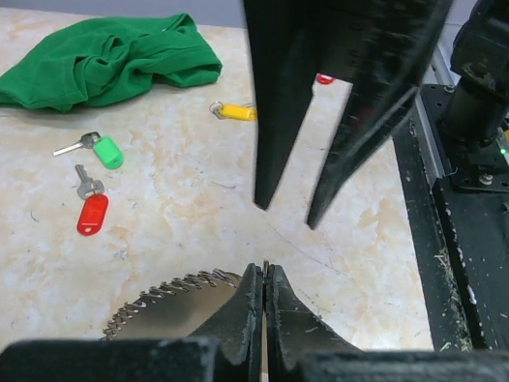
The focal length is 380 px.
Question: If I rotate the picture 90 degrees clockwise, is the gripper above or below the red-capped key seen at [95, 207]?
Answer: below

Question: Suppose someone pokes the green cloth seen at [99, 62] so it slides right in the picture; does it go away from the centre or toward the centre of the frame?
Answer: toward the centre

